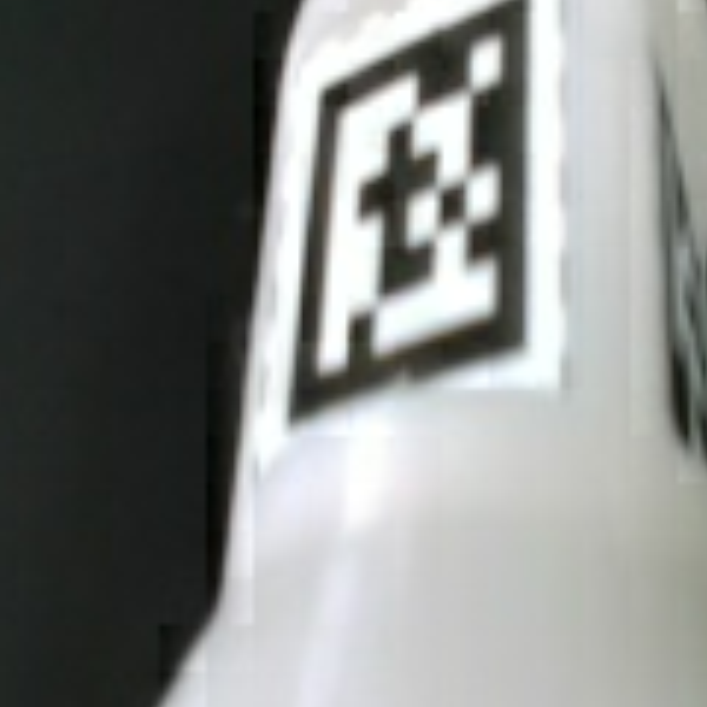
- Find the distance between the spot at pixel x=374, y=303 and the camera. [metres] Leave out the unit.
= 0.073
- closer to camera: the spot at pixel x=32, y=156 or the spot at pixel x=403, y=226?
= spot at pixel x=403, y=226
- The spot at pixel x=209, y=197: how much farther than the spot at pixel x=486, y=2? [metres] Leave out the unit.
= 0.039
- What is the direct line distance between the spot at pixel x=209, y=197 and the spot at pixel x=662, y=474? [metres] Leave out the unit.
= 0.073
